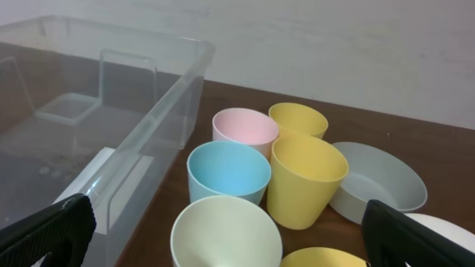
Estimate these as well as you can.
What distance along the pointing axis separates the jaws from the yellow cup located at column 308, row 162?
20.0 cm.
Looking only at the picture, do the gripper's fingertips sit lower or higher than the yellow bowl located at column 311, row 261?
Higher.
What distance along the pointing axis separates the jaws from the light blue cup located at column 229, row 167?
17.6 cm.
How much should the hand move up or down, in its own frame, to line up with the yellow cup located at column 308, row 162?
Down 10.9 cm.
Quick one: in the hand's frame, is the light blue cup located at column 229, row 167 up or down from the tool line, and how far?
Down 10.0 cm.
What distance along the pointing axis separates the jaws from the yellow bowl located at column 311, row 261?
8.9 cm.
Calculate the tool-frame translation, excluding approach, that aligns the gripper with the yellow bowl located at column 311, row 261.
Right 7.2 cm / down 13.2 cm.
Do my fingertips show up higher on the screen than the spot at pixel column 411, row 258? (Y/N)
Y.
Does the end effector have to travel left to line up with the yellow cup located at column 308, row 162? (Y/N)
N.
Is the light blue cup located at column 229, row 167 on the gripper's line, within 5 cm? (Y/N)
N.
